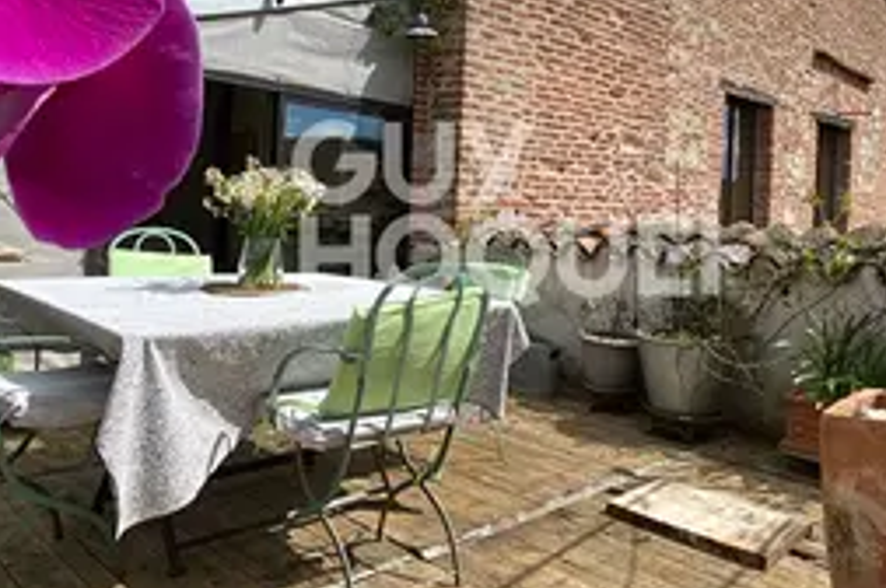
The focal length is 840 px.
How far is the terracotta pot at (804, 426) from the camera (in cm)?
375.2
